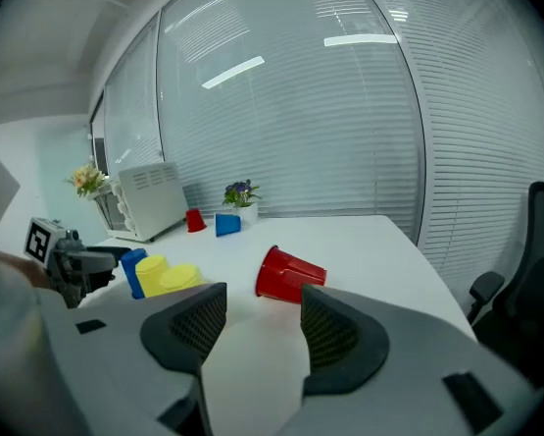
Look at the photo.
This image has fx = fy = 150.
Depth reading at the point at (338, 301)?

About 0.073 metres

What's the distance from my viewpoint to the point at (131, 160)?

About 0.763 metres

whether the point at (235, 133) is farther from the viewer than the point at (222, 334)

Yes

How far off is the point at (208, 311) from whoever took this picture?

About 0.072 metres

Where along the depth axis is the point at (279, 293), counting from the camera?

About 0.167 metres

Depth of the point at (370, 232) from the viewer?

About 0.336 metres

